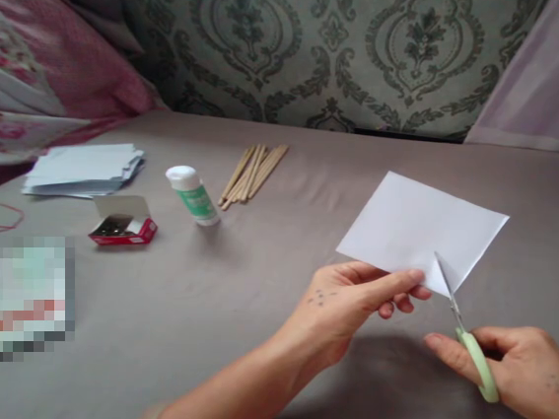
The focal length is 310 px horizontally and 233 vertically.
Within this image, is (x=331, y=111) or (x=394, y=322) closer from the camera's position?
(x=394, y=322)

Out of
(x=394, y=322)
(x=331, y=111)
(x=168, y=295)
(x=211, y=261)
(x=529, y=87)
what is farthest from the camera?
(x=331, y=111)

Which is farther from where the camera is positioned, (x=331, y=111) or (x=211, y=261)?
(x=331, y=111)

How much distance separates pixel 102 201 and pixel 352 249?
0.33 metres

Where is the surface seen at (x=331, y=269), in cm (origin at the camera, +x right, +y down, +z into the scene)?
(4.2, 6.3, 24.2)

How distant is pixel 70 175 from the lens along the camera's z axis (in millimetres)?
524

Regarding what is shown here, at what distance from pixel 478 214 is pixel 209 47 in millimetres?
780

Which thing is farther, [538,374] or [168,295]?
[168,295]

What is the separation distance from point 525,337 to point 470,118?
0.68m

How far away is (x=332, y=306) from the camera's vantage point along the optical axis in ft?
0.67

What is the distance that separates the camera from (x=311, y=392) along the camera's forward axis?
0.24m

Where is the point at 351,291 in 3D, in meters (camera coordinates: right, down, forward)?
(0.050, 0.076, 0.209)

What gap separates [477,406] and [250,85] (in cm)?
87.4

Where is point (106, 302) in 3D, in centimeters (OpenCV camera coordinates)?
(-16.1, 12.3, 35.5)

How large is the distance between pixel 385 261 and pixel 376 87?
0.64 m

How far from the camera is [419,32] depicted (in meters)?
0.58

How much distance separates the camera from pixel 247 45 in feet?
2.43

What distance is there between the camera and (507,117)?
0.55 meters

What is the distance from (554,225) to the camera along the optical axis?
371 mm

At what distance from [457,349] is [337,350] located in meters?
0.08

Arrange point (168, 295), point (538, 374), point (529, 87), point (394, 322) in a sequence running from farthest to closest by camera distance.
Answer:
point (529, 87) > point (168, 295) > point (394, 322) > point (538, 374)

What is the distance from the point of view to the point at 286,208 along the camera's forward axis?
1.492ft

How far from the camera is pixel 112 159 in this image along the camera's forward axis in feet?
1.82
